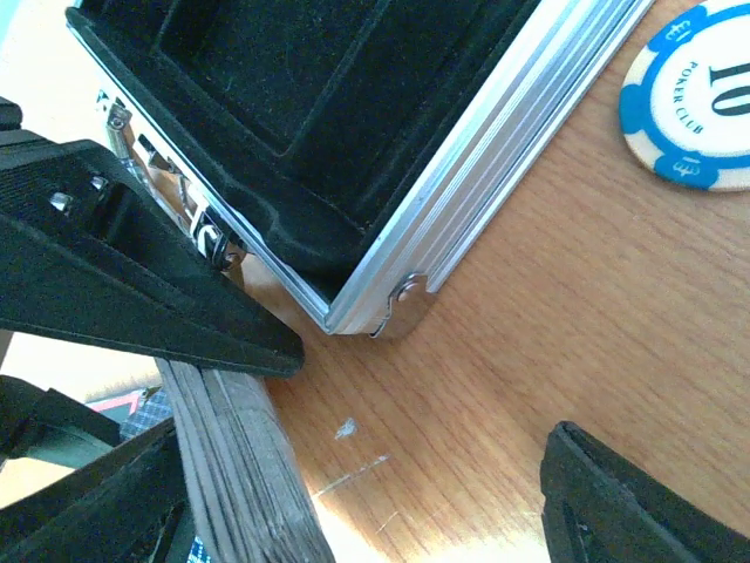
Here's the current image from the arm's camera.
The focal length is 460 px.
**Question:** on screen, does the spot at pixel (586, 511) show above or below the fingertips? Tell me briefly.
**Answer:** The spot at pixel (586, 511) appears below the fingertips in the image.

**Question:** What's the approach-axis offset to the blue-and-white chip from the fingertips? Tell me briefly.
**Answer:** 1.2 inches from the fingertips.

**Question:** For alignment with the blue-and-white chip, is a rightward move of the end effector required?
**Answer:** yes

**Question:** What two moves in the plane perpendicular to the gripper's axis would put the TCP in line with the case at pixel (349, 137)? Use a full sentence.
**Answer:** Move the gripper 0.4 inches to the left and 1.9 inches up.

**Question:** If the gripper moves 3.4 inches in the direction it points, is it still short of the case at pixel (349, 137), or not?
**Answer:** no

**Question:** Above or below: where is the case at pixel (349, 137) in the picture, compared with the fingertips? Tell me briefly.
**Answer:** The case at pixel (349, 137) appears above the fingertips in the picture.

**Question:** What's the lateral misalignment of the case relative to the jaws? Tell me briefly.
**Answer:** I'd say 0.4 inches to the left.

